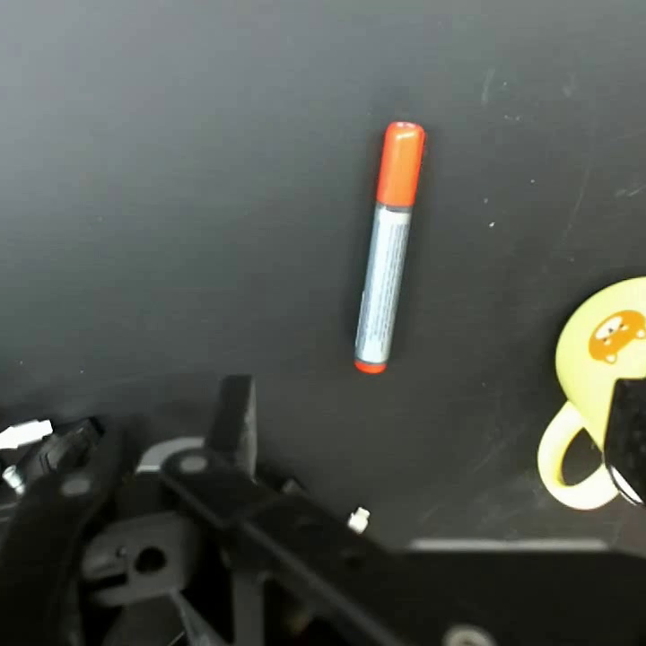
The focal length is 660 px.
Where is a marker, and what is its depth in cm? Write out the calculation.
Location: (388, 248)
Edges: (368, 373), (407, 122)
Apparent size = √((407 - 368)² + (373 - 122)²) = 254 px
True size ≈ 13.1 cm
Distance = focal length × true size / apparent size = 660 × 13.1 / 254 = 34.0 cm
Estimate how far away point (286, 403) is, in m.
0.38
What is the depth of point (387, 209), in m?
0.32
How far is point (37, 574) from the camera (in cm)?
8.8
